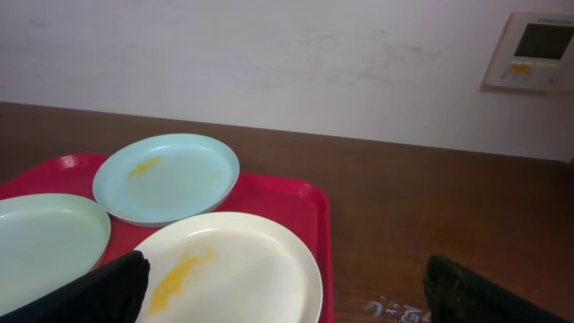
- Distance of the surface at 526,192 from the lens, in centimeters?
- The depth is 48.4 cm.
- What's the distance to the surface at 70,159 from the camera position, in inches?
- Looks like 17.4 in.
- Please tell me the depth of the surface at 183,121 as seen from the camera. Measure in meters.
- Roughly 0.635 m.
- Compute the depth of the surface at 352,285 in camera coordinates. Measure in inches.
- I'd say 11.7 in.
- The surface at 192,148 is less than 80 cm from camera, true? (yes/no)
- yes
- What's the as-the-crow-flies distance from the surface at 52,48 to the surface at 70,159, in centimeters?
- 30.9 cm or so.
